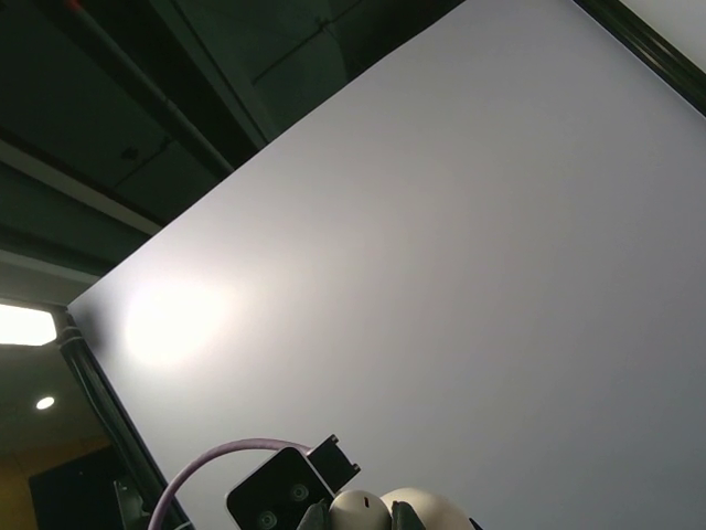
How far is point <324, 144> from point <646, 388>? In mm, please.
around 613 mm

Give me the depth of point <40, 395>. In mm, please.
around 3360 mm

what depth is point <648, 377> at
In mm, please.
around 660 mm

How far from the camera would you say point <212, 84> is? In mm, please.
around 3187 mm

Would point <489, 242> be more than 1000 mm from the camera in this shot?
nope

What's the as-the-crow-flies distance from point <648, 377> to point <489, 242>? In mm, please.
around 287 mm

